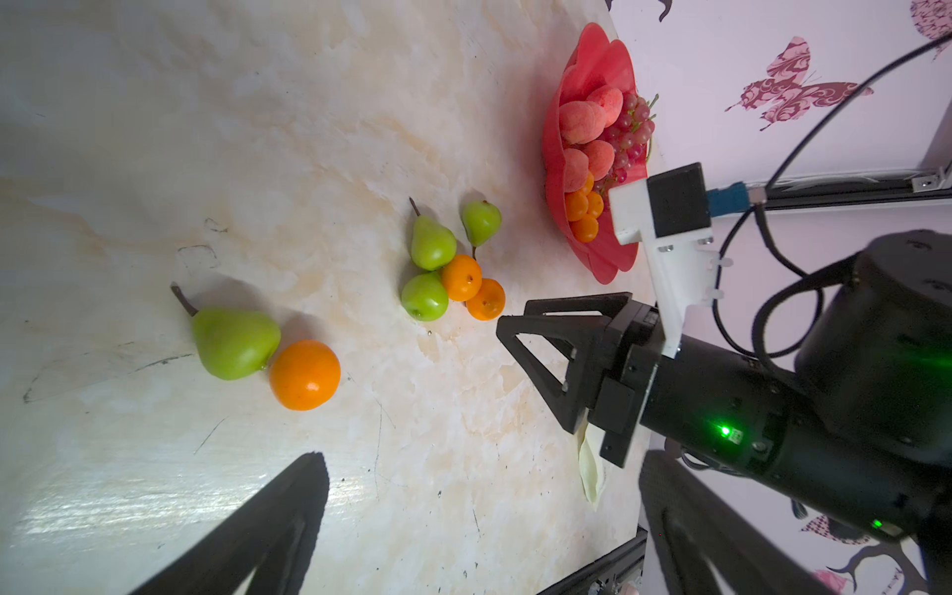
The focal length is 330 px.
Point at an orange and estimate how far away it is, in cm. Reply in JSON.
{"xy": [305, 370], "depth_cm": 16.1}
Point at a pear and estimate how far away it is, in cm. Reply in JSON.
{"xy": [236, 335], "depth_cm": 14.2}
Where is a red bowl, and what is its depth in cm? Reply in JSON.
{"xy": [600, 63], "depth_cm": 37.0}
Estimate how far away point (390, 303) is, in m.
0.23
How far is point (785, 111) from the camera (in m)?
0.60
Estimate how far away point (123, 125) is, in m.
0.13
